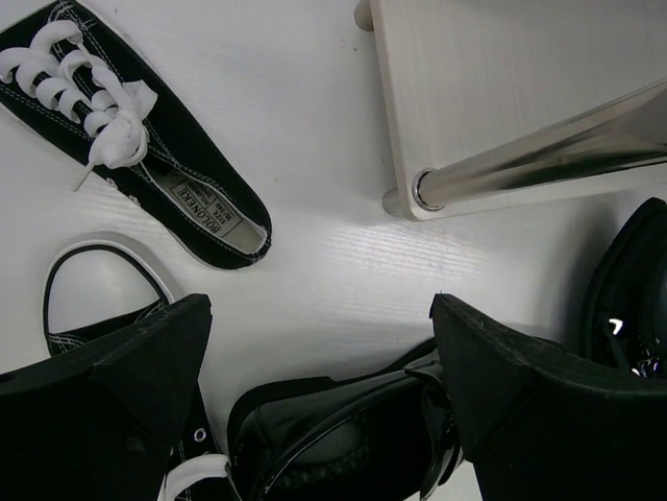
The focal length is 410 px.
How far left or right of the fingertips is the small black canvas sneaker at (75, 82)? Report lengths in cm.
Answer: For the small black canvas sneaker at (75, 82): 14.5 cm left.
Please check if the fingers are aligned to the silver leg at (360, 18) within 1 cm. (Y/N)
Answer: N
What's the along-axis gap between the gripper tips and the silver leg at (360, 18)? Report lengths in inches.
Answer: 11.0 in ahead.
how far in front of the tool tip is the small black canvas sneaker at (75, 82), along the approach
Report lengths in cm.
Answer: 14.5 cm.
